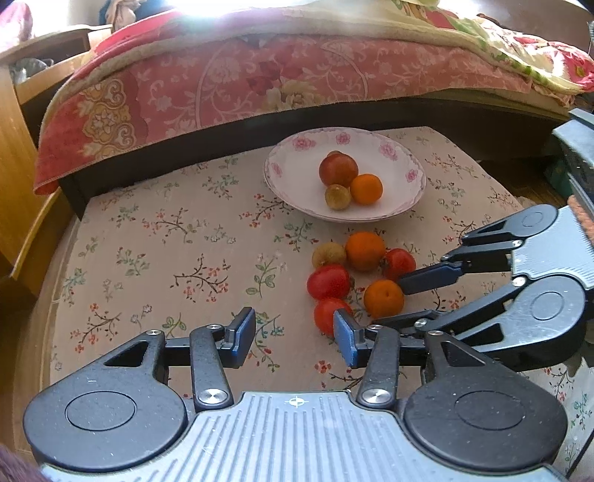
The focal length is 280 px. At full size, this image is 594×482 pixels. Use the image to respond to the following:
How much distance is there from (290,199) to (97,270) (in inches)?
8.76

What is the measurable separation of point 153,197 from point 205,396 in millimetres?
323

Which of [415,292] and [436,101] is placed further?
[436,101]

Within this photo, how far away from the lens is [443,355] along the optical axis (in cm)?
7.4

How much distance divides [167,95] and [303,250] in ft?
0.89

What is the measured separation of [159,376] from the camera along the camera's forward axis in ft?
0.22

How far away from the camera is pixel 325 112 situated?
36.8 centimetres

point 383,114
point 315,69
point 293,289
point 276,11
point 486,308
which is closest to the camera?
point 486,308

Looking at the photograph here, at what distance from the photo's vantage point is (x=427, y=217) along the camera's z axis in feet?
0.93

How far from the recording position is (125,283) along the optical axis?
0.23m

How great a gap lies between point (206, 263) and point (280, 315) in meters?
0.09

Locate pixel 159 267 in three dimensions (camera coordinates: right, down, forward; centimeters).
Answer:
(-13.4, 1.6, 24.7)

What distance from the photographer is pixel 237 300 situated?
0.23m

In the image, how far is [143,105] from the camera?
28.9cm

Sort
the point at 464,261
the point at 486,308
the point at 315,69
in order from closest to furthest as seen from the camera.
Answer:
the point at 486,308
the point at 464,261
the point at 315,69

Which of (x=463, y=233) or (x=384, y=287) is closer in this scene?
(x=384, y=287)

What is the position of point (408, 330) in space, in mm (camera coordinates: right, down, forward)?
(69, 50, 159)

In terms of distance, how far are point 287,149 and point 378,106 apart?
181 mm

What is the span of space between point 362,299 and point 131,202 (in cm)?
30.1

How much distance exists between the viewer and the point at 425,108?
1.332 feet

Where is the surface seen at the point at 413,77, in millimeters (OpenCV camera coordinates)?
(189, -280, 357)

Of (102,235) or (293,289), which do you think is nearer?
(293,289)

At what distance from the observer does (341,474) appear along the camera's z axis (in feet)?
0.11
